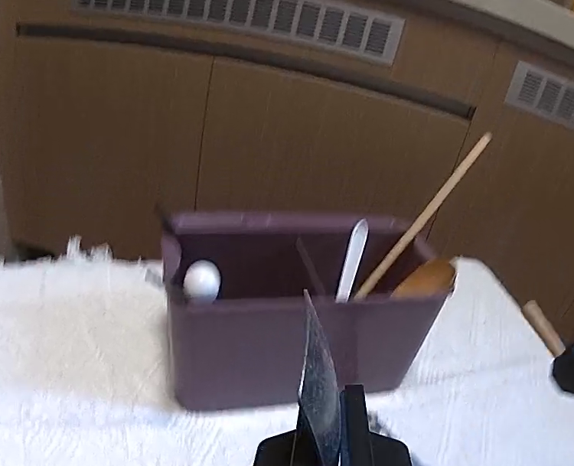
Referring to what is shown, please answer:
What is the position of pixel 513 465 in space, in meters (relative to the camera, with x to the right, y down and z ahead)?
(0.172, 0.177, 0.300)

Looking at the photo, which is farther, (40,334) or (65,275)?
(65,275)

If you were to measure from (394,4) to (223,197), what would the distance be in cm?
46.6

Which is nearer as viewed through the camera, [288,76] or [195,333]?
[195,333]

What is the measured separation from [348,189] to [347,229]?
1.635ft

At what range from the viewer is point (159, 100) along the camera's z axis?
2.663ft

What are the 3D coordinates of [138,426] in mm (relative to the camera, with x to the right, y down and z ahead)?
(-102, 126, 286)

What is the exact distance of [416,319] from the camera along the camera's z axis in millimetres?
303

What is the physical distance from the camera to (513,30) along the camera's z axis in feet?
2.074

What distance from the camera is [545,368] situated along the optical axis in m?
0.397

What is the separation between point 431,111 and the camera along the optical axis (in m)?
0.731

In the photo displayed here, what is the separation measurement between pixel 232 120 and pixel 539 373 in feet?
2.066

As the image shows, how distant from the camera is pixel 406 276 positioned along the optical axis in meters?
0.341

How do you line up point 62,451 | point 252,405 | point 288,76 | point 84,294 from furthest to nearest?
point 288,76, point 84,294, point 252,405, point 62,451

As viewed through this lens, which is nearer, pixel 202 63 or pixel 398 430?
pixel 398 430

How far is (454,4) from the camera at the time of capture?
63.6cm

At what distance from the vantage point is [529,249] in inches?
32.22

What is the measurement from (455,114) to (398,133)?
0.102 metres

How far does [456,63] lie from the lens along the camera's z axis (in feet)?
2.240

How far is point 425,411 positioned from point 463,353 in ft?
0.290

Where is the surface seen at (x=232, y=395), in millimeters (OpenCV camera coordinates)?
(-38, 107, 300)

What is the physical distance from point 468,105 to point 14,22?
0.877m

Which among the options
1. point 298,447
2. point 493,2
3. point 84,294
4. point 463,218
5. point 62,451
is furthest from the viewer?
point 463,218
